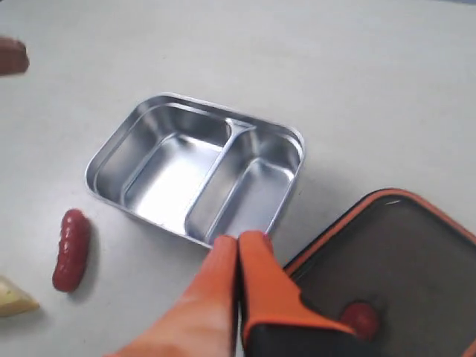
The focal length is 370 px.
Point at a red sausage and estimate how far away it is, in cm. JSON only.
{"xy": [71, 248], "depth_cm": 39.3}
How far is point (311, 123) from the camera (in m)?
0.458
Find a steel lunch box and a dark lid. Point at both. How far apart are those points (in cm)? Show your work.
Steel lunch box: pixel (198, 168), depth ~ 45.0 cm
Dark lid: pixel (395, 259), depth ~ 34.5 cm
Offset across the image ~ 21.3 cm
Depth offset = 45.0 - 34.5 = 10.5 cm
Distance = sqrt(offset across the image**2 + depth offset**2) = sqrt(21.3**2 + 10.5**2) = 23.7 cm
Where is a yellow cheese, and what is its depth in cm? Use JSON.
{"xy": [13, 297], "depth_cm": 37.1}
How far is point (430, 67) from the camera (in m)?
0.473
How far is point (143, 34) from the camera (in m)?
0.637
